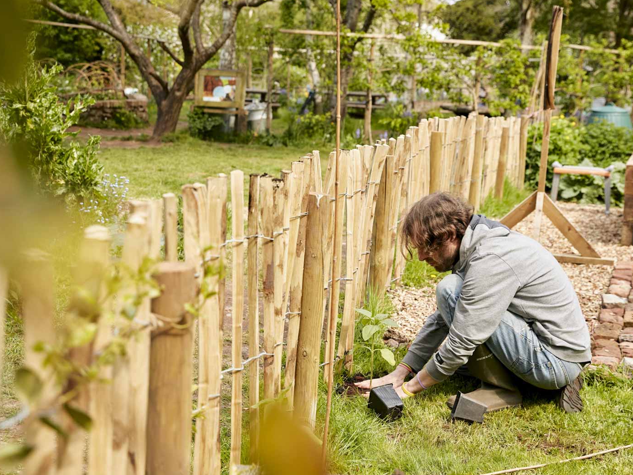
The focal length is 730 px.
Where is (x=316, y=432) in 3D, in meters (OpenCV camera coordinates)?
(0.00, 0.78, 2.93)

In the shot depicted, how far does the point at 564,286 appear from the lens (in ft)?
10.5

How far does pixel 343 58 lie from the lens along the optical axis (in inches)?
481

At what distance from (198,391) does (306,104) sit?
11.9 m

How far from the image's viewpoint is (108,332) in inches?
47.5

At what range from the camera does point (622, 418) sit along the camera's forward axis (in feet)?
10.7

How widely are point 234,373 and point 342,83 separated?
1046 centimetres

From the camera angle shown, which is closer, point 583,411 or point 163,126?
point 583,411

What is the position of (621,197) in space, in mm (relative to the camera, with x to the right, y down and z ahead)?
(3450, -452, 8410)

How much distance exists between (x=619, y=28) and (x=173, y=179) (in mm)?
20477

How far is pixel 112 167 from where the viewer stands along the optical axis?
9052 millimetres

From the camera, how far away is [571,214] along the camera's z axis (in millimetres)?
7799

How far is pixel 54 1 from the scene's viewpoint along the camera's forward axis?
536 inches

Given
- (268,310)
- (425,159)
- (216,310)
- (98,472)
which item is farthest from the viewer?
(425,159)

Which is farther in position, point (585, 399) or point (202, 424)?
point (585, 399)

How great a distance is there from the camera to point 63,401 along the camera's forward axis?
1.12 metres

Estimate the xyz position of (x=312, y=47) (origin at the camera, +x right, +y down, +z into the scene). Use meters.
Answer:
(-0.07, -3.25, 12.59)

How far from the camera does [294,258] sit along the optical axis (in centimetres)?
282

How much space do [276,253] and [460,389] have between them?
1435 mm

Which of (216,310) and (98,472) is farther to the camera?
(216,310)

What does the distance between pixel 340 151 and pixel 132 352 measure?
5.44ft

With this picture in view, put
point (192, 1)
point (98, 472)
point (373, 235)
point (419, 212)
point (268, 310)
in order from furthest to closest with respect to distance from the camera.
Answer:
point (192, 1)
point (373, 235)
point (419, 212)
point (268, 310)
point (98, 472)

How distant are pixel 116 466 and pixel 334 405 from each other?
180 centimetres
